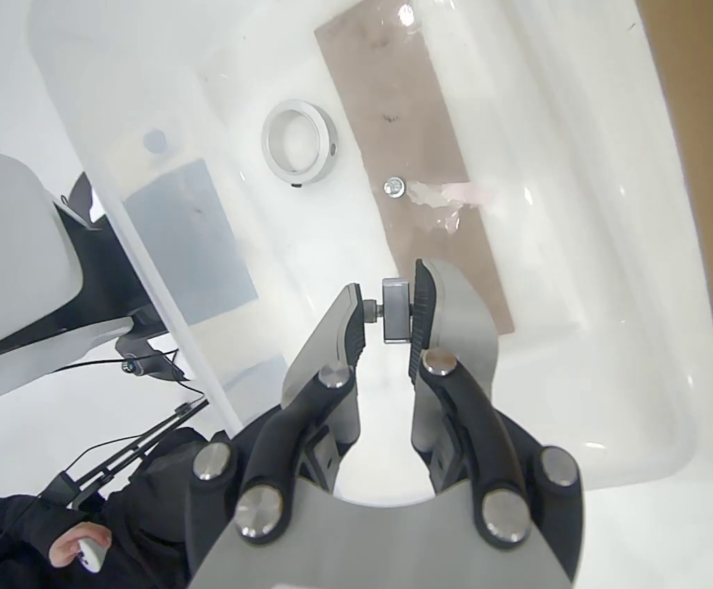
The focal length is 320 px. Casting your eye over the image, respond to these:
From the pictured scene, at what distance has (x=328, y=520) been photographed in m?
0.060

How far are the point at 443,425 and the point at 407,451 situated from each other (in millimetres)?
201

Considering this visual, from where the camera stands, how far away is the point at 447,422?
0.077 meters

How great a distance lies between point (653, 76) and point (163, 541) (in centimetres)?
108.3

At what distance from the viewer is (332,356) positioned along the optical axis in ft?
0.313

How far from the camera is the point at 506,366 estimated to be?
0.208 metres

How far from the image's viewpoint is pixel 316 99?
0.202 m

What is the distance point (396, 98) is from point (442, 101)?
1.14 inches

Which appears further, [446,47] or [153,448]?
[153,448]

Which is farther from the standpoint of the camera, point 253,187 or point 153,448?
point 153,448

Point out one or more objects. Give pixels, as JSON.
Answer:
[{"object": "clear tray", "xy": [591, 224]}]

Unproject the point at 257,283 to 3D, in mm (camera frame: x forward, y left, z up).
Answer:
(261, 77, 10)

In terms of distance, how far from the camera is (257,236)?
24.9cm

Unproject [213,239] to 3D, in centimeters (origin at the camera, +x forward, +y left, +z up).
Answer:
(26.1, 11.1, 4.5)

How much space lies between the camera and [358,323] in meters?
0.115

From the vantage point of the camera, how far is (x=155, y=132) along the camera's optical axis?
248 mm

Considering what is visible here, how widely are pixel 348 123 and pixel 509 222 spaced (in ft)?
0.402

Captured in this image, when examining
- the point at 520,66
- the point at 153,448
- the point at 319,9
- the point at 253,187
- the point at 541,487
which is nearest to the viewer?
the point at 541,487
